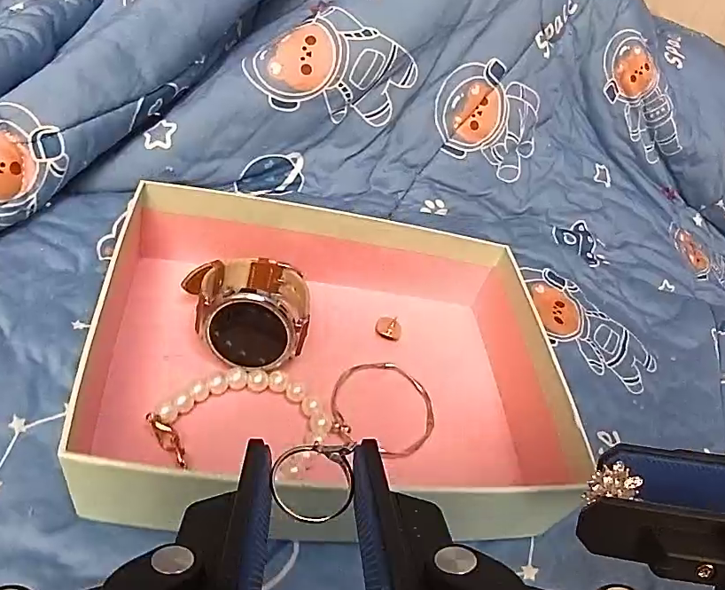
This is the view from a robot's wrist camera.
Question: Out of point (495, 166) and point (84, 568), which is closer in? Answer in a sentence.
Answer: When point (495, 166) and point (84, 568) are compared by distance to the camera, the closer is point (84, 568).

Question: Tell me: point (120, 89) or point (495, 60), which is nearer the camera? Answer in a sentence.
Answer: Of point (120, 89) and point (495, 60), the one in front from the camera's view is point (120, 89).

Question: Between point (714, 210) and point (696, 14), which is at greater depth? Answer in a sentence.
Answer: Of point (714, 210) and point (696, 14), the more remote from the camera is point (696, 14).

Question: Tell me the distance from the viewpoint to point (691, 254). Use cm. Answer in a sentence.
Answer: The distance from the camera to point (691, 254) is 48.7 centimeters.

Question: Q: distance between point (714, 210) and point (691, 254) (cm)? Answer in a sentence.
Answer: Point (691, 254) lies at a distance from point (714, 210) of about 7.8 centimeters.

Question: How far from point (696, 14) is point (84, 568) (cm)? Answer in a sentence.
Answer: Going straight from point (84, 568) to point (696, 14) covers 151.1 centimeters.

